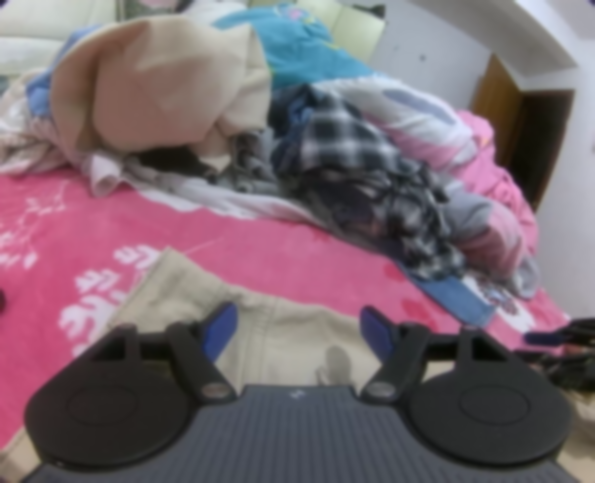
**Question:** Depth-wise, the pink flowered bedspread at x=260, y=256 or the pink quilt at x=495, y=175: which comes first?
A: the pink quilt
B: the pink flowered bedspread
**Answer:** B

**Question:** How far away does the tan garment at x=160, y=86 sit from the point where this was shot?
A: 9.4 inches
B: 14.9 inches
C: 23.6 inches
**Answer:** A

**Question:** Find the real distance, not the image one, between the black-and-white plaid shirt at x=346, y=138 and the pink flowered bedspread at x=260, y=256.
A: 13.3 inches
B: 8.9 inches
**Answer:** B

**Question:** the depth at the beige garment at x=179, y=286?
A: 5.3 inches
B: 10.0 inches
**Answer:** A

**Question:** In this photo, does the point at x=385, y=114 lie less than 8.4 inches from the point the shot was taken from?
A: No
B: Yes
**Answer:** A

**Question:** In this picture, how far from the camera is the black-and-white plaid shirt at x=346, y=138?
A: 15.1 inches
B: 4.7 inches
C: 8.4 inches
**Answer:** A

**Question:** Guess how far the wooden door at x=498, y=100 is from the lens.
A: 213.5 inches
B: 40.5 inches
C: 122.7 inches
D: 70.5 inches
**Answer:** D

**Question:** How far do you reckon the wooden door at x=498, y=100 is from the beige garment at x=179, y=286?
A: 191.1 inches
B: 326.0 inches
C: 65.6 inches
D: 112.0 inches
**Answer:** D

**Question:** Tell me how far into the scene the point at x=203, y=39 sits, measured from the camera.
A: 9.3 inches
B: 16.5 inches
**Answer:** A

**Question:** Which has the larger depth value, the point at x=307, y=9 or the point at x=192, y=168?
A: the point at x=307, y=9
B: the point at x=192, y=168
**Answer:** A

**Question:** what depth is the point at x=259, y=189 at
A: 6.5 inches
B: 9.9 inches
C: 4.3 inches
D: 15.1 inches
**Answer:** D

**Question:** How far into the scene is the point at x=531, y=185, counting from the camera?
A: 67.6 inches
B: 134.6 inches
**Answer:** A

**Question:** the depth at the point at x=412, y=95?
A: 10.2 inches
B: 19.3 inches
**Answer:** B

